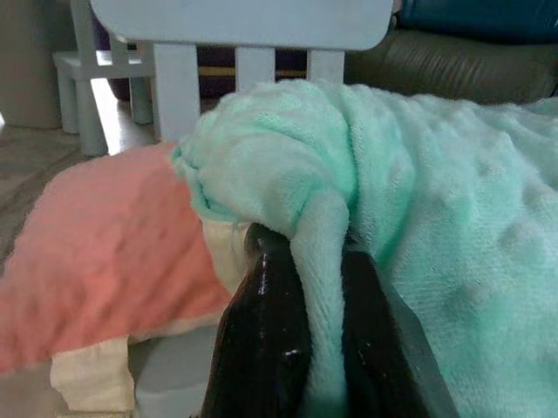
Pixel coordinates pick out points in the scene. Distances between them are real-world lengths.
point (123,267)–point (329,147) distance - 172 mm
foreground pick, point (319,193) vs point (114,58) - Point (319,193)
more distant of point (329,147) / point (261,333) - Point (329,147)
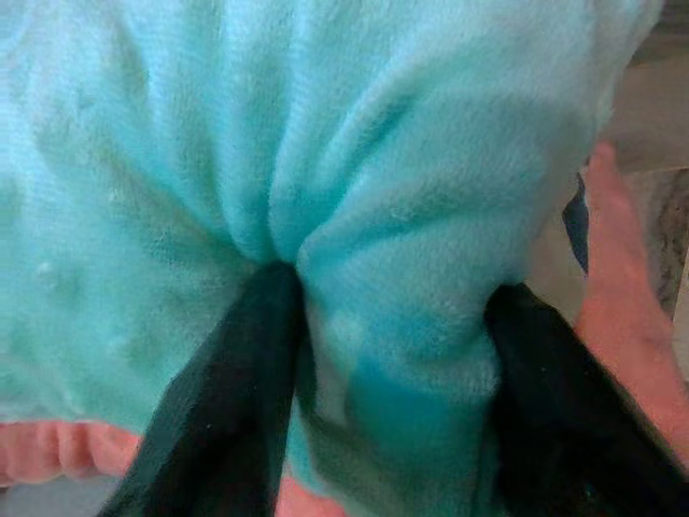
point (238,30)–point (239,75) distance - 7 mm
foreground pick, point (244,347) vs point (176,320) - Point (244,347)
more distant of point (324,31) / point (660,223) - Point (660,223)
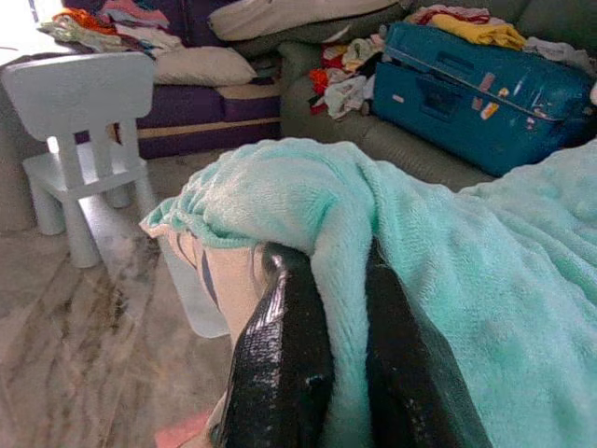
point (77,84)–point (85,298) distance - 626 mm
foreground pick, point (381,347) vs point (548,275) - Point (381,347)
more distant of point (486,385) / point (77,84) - Point (77,84)
